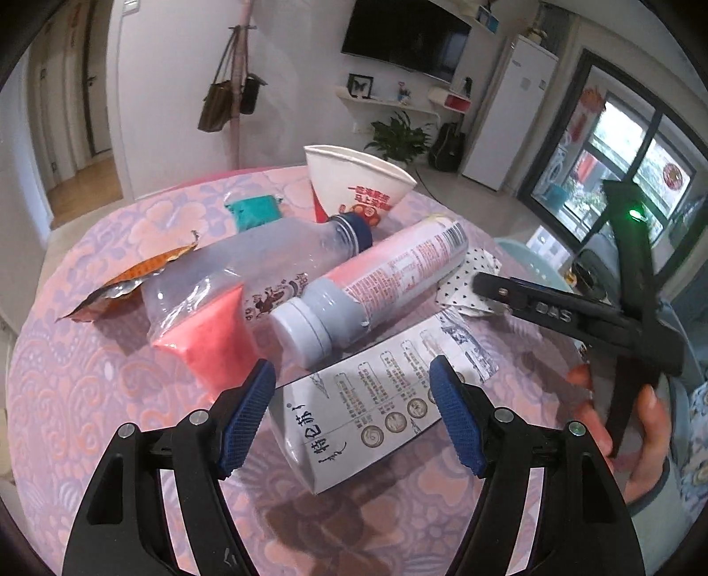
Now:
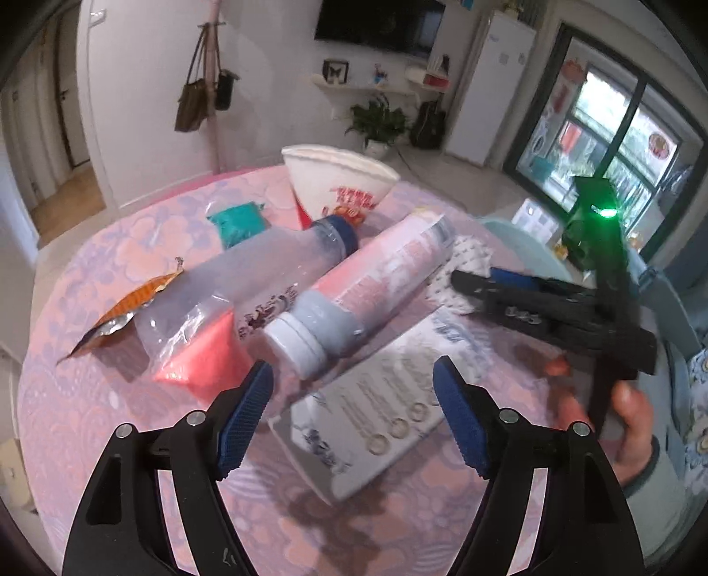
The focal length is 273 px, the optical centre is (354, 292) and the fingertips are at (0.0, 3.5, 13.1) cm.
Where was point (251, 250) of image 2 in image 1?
[266, 234]
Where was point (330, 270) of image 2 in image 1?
[342, 263]
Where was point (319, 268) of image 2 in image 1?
[331, 262]
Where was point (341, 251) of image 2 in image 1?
[354, 247]
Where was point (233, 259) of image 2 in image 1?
[247, 241]
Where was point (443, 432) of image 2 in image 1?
[443, 436]
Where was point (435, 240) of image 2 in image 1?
[448, 244]
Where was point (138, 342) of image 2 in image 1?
[142, 316]
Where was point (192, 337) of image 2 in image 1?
[197, 307]
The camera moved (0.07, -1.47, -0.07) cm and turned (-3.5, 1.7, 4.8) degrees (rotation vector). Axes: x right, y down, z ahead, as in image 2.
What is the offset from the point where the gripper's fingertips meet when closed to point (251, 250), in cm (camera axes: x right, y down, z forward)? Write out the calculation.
In image 1: (266, 234)
Lens distortion: small
Without the rotation = (266, 234) rotated by (3.5, -1.7, -4.8) degrees = (250, 224)
Shift in y = 224 − 250 = -26 px
Pixels from centre = 224 − 292 = -68 px
Depth = (focal length × move down − pixels from centre × move ahead) / shift = (273 × (-1.47) − (-68) × (-0.07)) / (-26) = (-401.31 − 4.76) / (-26) = -406.07 / (-26) = 15.6 cm
Right of the camera ≈ -6.3 cm
Down from the camera ≈ -2.5 cm
Offset = (right, down, depth) − fingertips = (-6.3, -2.5, 15.6) − (0.0, 3.5, 13.1) = (-6.3, -6.0, 2.5) cm
Between the fingers? no
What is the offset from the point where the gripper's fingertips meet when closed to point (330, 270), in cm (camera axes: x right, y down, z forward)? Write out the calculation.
In image 1: (342, 263)
Lens distortion: small
Without the rotation = (342, 263) rotated by (3.5, -1.7, -4.8) degrees = (331, 247)
Shift in y = 247 − 270 = -23 px
Pixels from centre = 247 − 292 = -45 px
Depth = (focal length × move down − pixels from centre × move ahead) / shift = (273 × (-1.47) − (-45) × (-0.07)) / (-23) = (-401.31 − 3.15) / (-23) = -404.46 / (-23) = 17.6 cm
Right of the camera = (x − centre x) × depth / focal length = (330 − 354) × 17.6 / 273 = -1.5 cm
Down from the camera = (y − centre y) × depth / focal length = (270 − 292) × 17.6 / 273 = -1.4 cm
Offset = (right, down, depth) − fingertips = (-1.5, -1.4, 17.6) − (0.0, 3.5, 13.1) = (-1.5, -4.9, 4.5) cm
Between the fingers? no
